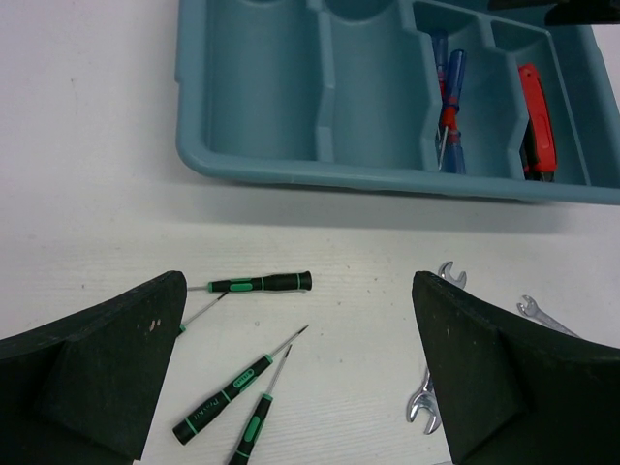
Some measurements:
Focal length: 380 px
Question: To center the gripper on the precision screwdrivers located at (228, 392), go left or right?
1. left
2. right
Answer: 1

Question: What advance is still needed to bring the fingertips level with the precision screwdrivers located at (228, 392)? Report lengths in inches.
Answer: 0.8 inches

